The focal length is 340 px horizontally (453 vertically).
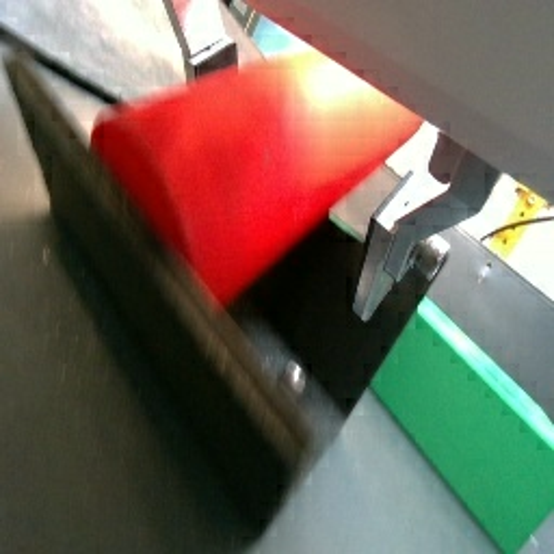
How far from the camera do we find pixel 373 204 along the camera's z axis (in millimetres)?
573

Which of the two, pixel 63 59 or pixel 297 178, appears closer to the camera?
pixel 297 178

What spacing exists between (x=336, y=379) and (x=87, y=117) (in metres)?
0.219

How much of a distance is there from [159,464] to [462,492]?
0.177m

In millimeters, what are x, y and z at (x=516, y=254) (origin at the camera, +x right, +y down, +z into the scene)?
(431, -30, 587)

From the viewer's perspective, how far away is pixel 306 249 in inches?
6.24

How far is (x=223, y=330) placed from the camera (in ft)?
0.247

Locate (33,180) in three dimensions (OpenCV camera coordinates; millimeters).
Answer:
(-96, -29, 135)

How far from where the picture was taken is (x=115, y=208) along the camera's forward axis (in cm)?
8.3

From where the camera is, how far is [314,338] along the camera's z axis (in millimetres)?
157

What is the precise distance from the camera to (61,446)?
0.071 meters

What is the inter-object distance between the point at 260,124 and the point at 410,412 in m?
0.163

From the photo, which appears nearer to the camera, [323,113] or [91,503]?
[91,503]

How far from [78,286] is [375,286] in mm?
106

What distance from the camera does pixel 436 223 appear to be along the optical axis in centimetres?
10.8

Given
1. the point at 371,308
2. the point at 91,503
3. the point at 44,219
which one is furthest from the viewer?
the point at 371,308

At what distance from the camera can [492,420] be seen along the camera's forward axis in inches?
7.15

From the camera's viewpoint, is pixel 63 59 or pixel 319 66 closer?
pixel 319 66

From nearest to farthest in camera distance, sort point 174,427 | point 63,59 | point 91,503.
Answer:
point 91,503 → point 174,427 → point 63,59

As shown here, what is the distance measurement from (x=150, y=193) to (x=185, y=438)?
50 millimetres

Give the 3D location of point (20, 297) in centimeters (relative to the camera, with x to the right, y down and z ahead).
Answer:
(-6.8, 0.4, 9.1)

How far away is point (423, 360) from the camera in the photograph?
0.671 ft

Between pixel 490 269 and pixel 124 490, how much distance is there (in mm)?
565
